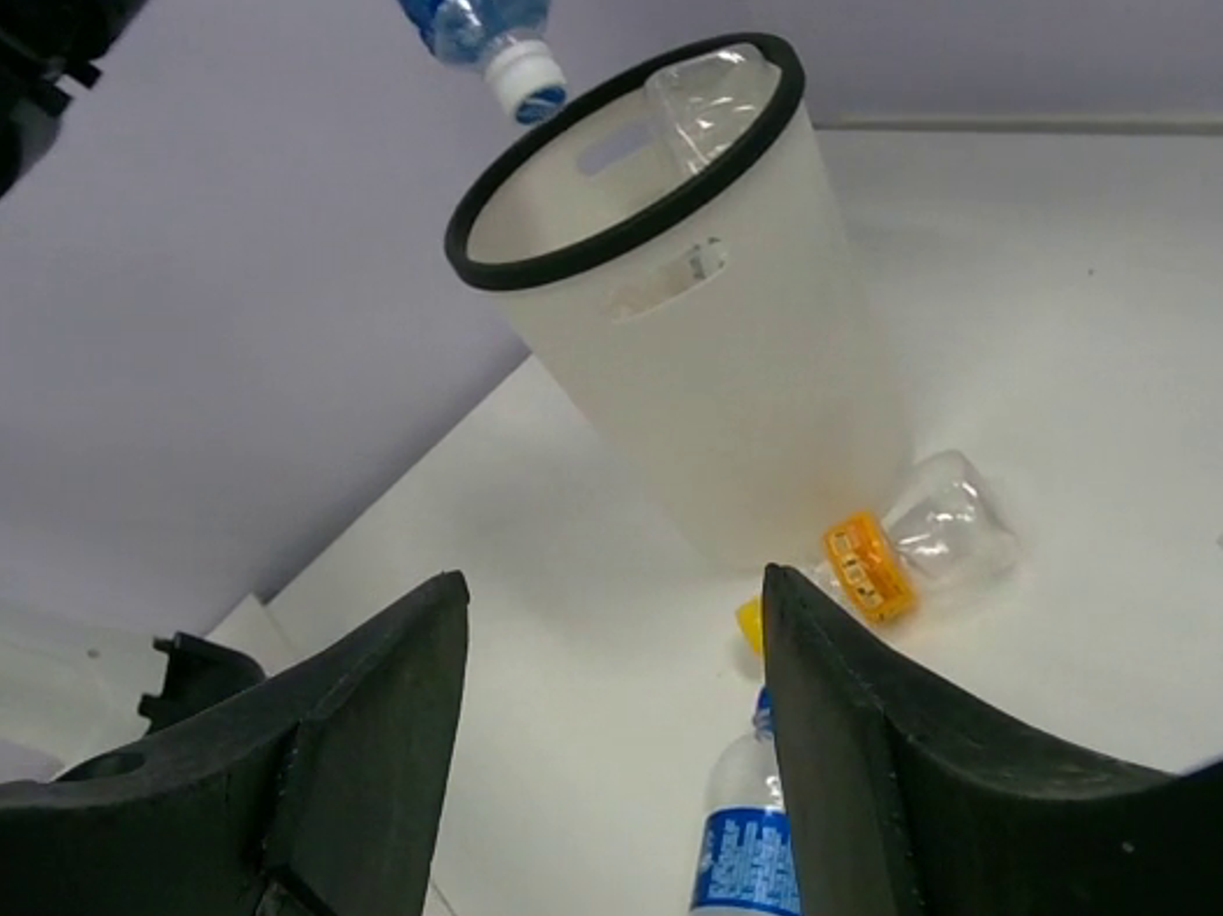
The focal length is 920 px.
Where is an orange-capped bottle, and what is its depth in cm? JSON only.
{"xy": [921, 547], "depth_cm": 46.9}
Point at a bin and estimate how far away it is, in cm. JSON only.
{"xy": [701, 373], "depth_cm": 43.0}
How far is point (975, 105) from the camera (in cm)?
82.1
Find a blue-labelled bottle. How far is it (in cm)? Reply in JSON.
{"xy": [749, 884], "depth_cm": 35.9}
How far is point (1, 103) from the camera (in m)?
0.306
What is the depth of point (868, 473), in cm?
51.1
